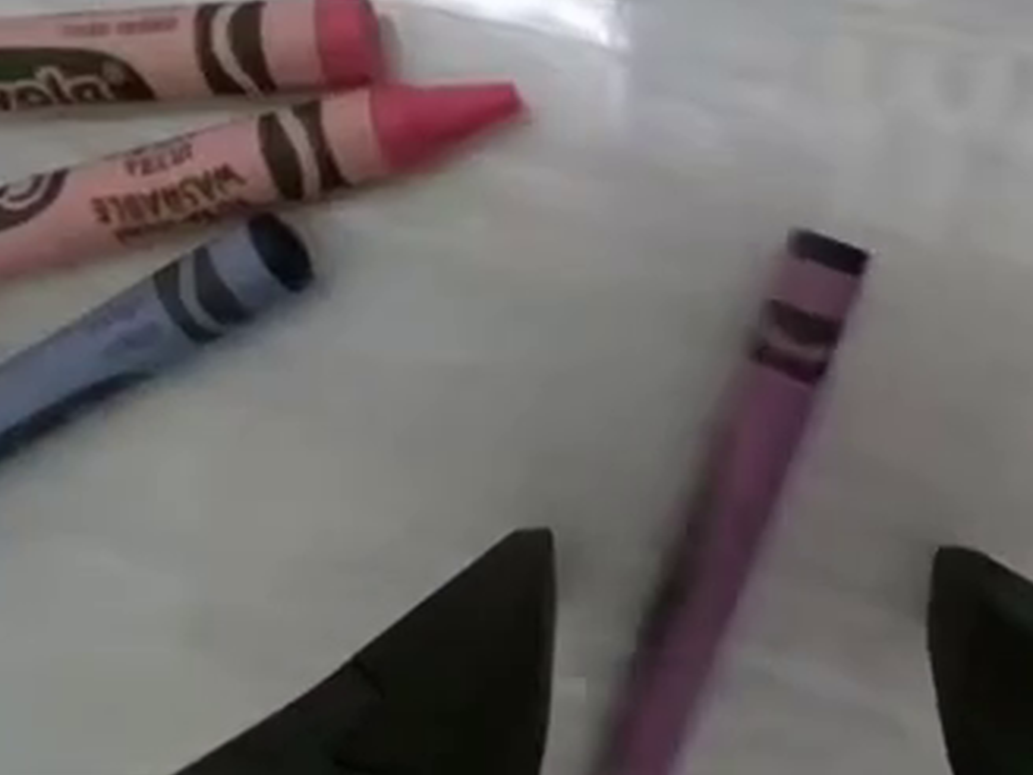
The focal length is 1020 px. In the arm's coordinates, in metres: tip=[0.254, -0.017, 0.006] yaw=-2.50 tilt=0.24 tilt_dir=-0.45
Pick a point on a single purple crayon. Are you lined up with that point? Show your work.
Single purple crayon: pixel (713, 556)
Spot straight below the gripper: (741, 590)
Offset right in the picture ~ -0.002 m
Offset up in the picture ~ 0.005 m
Picture right, in the arm's axes = (cos(yaw), sin(yaw)) = (cos(-2.50), sin(-2.50)) = (-0.801, -0.598)
Picture up, in the arm's axes = (-sin(yaw), cos(yaw)) = (0.598, -0.801)
Move = offset right * picture right + offset up * picture up = -0.002 * (-0.801, -0.598) + 0.005 * (0.598, -0.801) = (0.005, -0.003) m
Goal = tip + move = (0.254, -0.017) + (0.005, -0.003) = (0.259, -0.020) m
Distance to move = sqrt(0.005**2 + (-0.003)**2) = 0.006 m
Lined up (within 0.02 m)? 0.006 < 0.02, so yes
